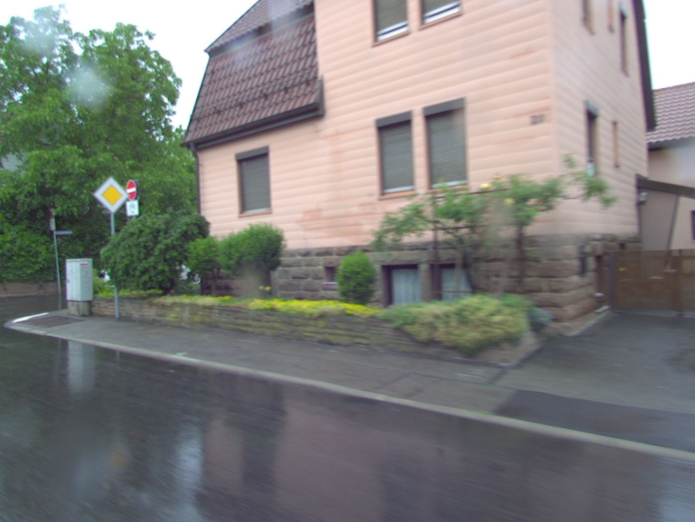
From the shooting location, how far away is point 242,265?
1013 centimetres

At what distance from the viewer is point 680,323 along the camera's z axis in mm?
9153

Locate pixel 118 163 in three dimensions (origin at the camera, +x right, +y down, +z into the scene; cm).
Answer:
(-888, -369, 1961)

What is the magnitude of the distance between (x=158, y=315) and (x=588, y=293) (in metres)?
7.94

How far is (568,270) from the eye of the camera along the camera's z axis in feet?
25.9

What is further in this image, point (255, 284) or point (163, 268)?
point (255, 284)

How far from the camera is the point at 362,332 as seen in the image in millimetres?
7628

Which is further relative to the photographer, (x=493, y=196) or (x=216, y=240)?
(x=216, y=240)

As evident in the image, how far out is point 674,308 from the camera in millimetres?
9622

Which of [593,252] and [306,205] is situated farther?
[306,205]

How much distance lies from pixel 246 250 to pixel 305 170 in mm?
2345

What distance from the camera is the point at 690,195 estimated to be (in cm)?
1288

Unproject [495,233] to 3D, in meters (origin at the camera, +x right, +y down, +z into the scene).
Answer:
(2.12, -0.38, 7.75)

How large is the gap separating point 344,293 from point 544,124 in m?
4.04

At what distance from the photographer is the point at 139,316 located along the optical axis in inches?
432

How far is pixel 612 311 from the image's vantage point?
32.6 ft

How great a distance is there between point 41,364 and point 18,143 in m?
8.22

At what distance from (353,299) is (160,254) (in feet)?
14.0

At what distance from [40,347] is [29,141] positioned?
7.68 metres

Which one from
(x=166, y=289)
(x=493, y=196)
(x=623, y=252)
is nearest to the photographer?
(x=493, y=196)

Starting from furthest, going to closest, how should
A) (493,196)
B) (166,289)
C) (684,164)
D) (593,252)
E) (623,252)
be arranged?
(684,164) > (166,289) > (623,252) > (593,252) > (493,196)

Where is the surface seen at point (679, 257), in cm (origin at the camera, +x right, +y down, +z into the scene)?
(573, -7, 961)

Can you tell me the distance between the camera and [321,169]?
10618 mm
